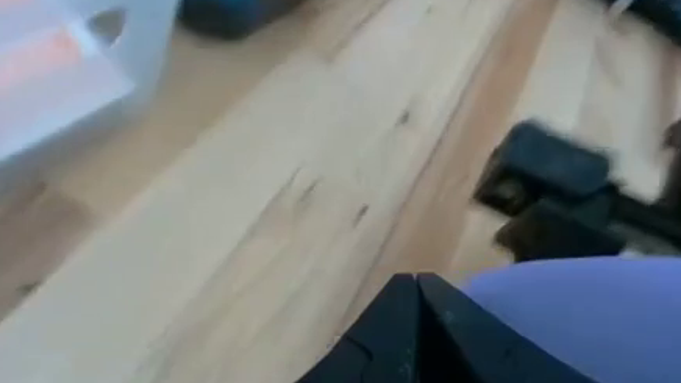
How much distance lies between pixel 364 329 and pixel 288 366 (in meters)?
0.119

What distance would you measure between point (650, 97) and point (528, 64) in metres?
0.121

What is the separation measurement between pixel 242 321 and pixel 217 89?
0.374 feet

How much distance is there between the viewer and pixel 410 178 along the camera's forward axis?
0.255 m

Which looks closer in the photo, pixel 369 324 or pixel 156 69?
pixel 369 324

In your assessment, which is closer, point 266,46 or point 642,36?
point 266,46

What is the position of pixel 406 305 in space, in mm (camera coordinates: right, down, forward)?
(12, 20, 86)

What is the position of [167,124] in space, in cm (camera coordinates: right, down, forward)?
(-7.5, -2.9, 22.6)

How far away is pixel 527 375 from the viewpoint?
61mm

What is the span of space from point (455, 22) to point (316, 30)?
111 millimetres

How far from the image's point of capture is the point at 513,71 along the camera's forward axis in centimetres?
34.0

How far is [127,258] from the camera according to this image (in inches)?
7.42

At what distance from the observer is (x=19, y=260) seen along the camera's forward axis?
0.581 feet

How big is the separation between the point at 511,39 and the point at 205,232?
0.878 feet

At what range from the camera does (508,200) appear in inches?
6.40

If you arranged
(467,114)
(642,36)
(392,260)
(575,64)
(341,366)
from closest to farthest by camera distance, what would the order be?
(341,366) < (392,260) < (467,114) < (575,64) < (642,36)

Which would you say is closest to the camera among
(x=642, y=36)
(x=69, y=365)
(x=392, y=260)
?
(x=69, y=365)

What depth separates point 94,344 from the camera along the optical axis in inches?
6.69

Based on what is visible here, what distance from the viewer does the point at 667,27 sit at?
1.488 ft

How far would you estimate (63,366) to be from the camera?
0.163m

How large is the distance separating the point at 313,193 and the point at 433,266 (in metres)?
0.065

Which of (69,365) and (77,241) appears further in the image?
(77,241)

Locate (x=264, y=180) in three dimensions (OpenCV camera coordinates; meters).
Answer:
(-0.033, -0.005, 0.227)
